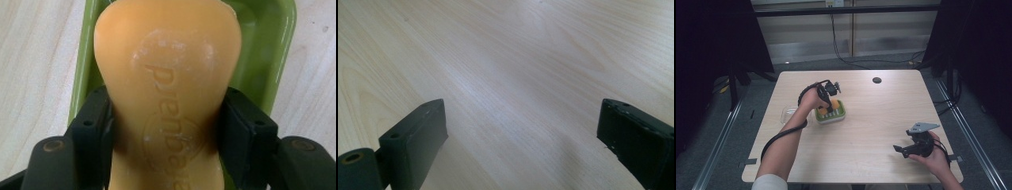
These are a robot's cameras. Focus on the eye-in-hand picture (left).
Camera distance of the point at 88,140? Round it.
0.07 m
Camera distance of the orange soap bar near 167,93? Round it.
0.08 m
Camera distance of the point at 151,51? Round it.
0.07 m
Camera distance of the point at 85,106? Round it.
0.08 m
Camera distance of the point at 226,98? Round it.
0.09 m
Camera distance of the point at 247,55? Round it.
0.13 m
